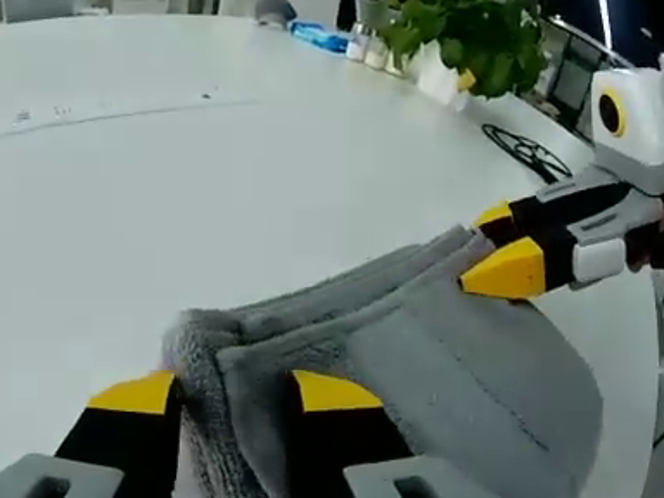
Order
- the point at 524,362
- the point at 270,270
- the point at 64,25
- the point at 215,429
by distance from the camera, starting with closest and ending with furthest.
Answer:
the point at 215,429 < the point at 524,362 < the point at 270,270 < the point at 64,25

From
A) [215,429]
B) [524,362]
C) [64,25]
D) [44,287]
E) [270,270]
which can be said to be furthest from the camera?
[64,25]

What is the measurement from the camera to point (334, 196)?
0.292m

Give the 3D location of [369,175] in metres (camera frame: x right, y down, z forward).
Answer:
(0.036, -0.068, 0.339)

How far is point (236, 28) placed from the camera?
74.0cm

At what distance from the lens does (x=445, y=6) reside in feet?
1.830

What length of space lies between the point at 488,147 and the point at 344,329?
1.755 ft

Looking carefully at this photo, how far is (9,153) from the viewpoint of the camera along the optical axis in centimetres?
19.8

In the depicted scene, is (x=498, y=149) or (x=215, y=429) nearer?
(x=215, y=429)

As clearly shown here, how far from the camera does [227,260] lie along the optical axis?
20.4cm

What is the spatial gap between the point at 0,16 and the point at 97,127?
7.170 feet

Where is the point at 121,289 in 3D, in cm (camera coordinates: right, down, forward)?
(-10.4, 2.3, 16.2)

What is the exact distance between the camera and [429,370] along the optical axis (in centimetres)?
15.1

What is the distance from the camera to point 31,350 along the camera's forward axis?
118 mm

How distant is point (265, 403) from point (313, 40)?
883 millimetres

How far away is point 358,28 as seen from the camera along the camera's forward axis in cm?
71.9

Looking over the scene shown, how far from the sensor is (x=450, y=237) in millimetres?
211

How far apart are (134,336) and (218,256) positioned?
0.234ft

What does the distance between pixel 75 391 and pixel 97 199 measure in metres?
0.135

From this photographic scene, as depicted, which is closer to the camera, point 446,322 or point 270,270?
point 446,322

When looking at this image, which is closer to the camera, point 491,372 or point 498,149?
point 491,372

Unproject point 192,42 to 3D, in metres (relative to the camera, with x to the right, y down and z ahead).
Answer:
(-0.240, -0.376, 0.554)

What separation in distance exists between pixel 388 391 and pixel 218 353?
69 mm
